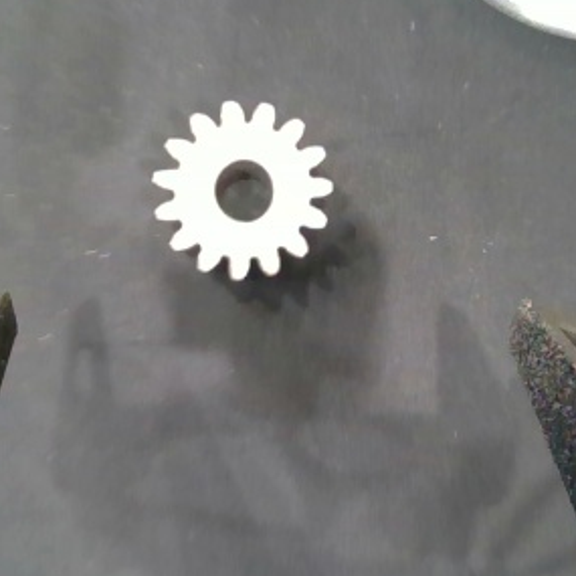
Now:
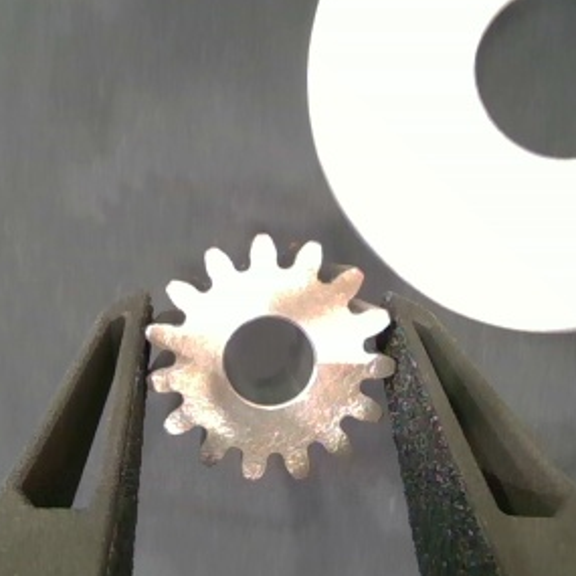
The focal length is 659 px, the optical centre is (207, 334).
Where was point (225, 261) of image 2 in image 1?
moved
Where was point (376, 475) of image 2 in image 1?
[409, 212]
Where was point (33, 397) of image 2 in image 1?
[38, 102]
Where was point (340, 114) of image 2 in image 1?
out of view
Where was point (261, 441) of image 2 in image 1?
moved
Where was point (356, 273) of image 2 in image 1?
moved
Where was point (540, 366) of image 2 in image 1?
out of view
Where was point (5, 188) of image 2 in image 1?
out of view
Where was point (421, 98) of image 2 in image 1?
out of view
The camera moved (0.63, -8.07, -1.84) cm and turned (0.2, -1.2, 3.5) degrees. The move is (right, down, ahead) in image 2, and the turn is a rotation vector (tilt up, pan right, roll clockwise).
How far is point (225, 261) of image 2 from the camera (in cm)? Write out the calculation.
Match in image 1: it moved, so can't triangulate
Estimated depth ≈ 10.9 cm
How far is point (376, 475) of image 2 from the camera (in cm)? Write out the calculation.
Match in image 1: (409, 212)
Lens distortion: small
With the camera's turn undone = (409, 212) rotated by (-0.2, 1.2, -3.5) degrees = (416, 201)
Disparity in y = 201 − 475 = -274 px
Pixels from centre = 201 − 334 = -133 px
Depth = (focal length × move down − pixels from centre × move ahead) / disparity = (659 × (-8.07) − (-133) × (-1.84)) / (-274) = (-5318.13 − 244.72) / (-274) = -5562.85 / (-274) = 20.3 cm
